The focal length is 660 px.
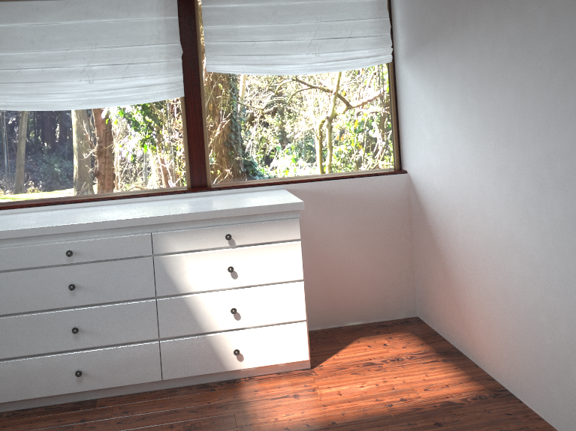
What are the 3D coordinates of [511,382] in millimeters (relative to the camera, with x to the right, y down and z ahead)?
(1017, 752, 3129)

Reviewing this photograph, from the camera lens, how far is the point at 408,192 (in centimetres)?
412

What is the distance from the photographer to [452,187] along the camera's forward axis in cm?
348

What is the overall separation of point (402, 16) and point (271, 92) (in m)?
0.93

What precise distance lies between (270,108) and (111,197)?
109cm

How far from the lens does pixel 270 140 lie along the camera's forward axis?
13.3 feet

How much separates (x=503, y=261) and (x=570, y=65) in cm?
103

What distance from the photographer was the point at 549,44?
7.97 feet

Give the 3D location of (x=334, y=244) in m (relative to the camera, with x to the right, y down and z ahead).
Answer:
(0.29, 0.17, 4.08)

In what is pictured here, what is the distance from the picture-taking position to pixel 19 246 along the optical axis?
3192 millimetres

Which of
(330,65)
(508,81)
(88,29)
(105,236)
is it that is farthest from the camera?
(330,65)

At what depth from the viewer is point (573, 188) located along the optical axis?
2425 mm

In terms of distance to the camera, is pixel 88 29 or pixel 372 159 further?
pixel 372 159

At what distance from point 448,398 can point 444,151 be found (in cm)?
124

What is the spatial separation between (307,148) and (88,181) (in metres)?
1.34

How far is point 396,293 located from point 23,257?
2.21 m

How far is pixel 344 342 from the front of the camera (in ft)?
12.8

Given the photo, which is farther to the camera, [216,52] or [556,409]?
[216,52]

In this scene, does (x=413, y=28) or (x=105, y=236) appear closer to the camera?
(x=105, y=236)

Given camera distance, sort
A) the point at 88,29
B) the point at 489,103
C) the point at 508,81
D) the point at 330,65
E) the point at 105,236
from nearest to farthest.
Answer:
the point at 508,81 → the point at 489,103 → the point at 105,236 → the point at 88,29 → the point at 330,65

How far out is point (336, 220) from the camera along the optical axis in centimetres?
406

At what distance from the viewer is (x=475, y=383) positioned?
10.7 ft

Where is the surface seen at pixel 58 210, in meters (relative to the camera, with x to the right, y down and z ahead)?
(-1.29, -0.03, 3.72)
